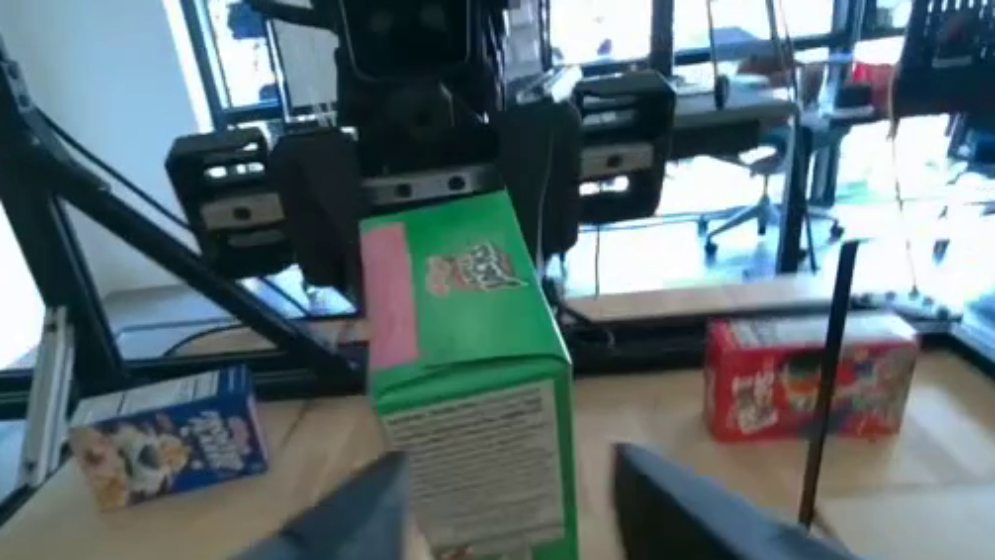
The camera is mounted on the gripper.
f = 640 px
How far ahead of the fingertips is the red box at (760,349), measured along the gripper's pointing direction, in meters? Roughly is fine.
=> Counting only the direction the gripper points, the red box at (760,349) is ahead of the jaw tips by 0.29 meters.
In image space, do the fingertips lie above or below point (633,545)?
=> In the camera image, the fingertips are above point (633,545).
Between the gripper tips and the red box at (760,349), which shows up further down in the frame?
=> The gripper tips are further down in the frame.
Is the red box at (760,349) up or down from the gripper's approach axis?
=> In the gripper frame, pointing straight at the red box at (760,349) requires the gripper to move down.
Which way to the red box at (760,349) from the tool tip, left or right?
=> Horizontally, the red box at (760,349) is offset from the gripper to the right.
